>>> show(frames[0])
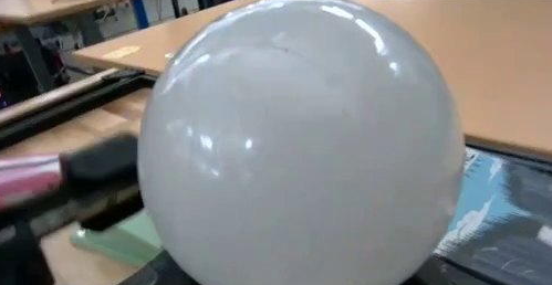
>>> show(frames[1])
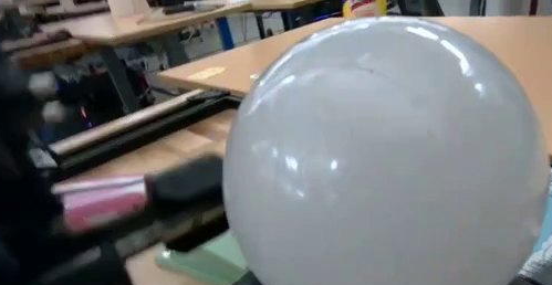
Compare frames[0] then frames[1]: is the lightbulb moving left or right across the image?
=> right
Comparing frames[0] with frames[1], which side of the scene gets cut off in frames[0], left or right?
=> left
